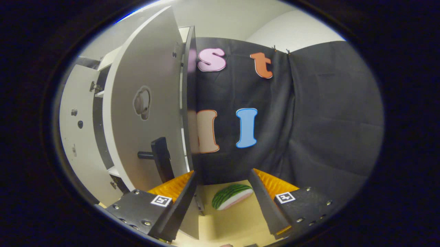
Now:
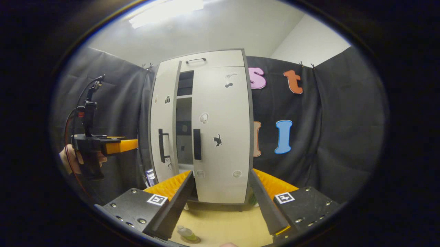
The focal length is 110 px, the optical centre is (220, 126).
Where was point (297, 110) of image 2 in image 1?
[264, 97]
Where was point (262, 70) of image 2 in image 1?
[223, 51]
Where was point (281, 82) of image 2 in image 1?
[246, 65]
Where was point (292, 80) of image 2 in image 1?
[260, 63]
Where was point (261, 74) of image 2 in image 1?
[221, 55]
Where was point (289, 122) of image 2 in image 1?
[253, 110]
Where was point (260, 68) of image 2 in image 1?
[221, 49]
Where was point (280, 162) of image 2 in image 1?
[244, 157]
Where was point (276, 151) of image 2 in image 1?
[238, 144]
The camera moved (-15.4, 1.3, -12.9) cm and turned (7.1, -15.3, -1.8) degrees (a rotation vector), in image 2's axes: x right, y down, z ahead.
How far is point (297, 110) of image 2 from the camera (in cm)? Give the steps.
In image 1: (264, 97)
Lens distortion: too large to triangulate
Estimated depth ≈ 78.6 cm
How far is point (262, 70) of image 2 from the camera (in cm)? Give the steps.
In image 1: (223, 51)
Lens distortion: too large to triangulate
Estimated depth ≈ 80.8 cm
